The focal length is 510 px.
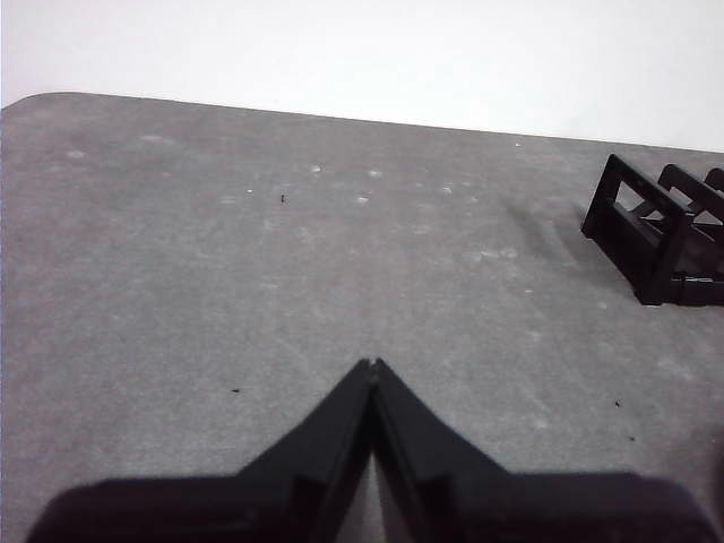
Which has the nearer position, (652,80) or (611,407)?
(611,407)

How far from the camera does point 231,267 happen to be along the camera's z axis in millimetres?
374

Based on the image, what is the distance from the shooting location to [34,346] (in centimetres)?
28.7

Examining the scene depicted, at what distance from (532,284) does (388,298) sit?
119 millimetres

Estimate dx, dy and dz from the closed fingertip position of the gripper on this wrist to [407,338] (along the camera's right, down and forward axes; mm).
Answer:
(23, 13, 205)

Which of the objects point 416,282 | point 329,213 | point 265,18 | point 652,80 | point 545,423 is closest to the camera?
point 545,423

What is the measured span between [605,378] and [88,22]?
0.694m

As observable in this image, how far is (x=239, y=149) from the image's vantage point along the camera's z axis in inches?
22.41

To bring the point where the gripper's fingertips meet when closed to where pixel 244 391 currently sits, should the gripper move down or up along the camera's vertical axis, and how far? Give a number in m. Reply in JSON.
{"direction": "down", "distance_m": 0.035}

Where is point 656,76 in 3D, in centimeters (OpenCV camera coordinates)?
(38.8, -26.5, 69.9)

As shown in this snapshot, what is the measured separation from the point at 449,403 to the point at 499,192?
0.319m

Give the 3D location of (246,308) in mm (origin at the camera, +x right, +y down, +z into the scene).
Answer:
(-81, 24, 336)

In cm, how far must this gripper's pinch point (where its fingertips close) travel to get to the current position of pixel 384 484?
2.2

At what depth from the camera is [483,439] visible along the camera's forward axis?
268 mm

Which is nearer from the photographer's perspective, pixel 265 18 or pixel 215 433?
pixel 215 433

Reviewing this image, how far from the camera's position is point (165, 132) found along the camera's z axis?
58.9 centimetres

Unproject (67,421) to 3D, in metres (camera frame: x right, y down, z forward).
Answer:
(-0.146, 0.072, 0.249)

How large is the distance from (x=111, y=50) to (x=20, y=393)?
54.3 cm

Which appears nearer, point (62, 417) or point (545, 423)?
point (62, 417)

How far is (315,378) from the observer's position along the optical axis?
0.290 m

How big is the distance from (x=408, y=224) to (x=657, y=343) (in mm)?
216

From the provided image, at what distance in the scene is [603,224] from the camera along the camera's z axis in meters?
0.463

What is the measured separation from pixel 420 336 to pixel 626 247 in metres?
0.213

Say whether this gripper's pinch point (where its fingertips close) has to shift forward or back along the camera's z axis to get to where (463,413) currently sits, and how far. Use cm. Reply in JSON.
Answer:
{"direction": "forward", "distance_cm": 15.8}

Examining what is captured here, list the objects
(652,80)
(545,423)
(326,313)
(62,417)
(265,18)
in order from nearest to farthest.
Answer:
(62,417) < (545,423) < (326,313) < (265,18) < (652,80)

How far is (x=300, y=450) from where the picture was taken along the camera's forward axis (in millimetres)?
85

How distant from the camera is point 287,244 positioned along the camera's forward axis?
16.12 inches
